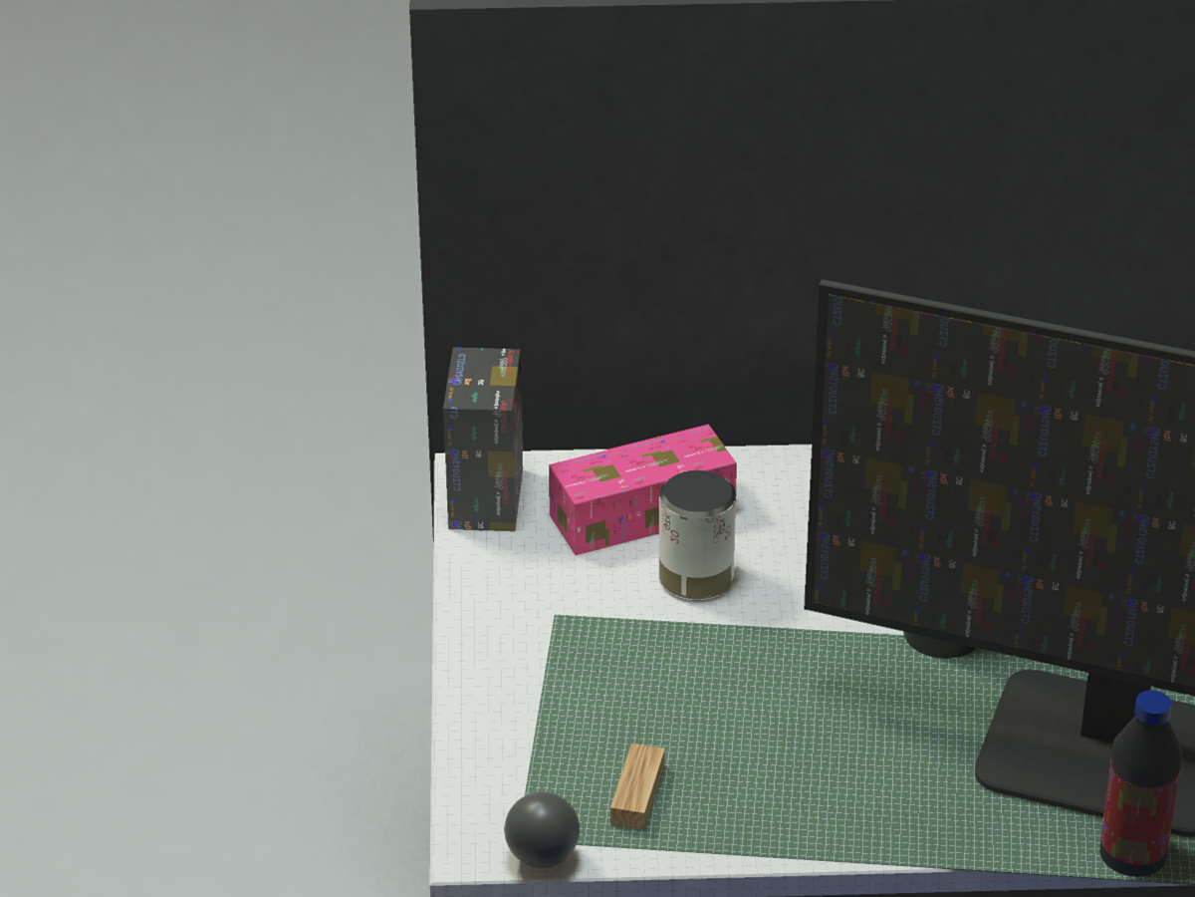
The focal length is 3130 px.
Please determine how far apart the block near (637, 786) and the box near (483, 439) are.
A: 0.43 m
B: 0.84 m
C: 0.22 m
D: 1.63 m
A
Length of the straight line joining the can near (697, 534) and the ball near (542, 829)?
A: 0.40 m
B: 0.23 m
A
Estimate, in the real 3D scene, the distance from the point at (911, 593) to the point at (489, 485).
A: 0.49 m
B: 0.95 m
A
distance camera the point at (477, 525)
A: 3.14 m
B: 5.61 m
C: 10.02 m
A
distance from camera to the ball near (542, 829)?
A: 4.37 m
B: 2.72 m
B
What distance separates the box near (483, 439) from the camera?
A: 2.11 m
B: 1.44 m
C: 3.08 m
C
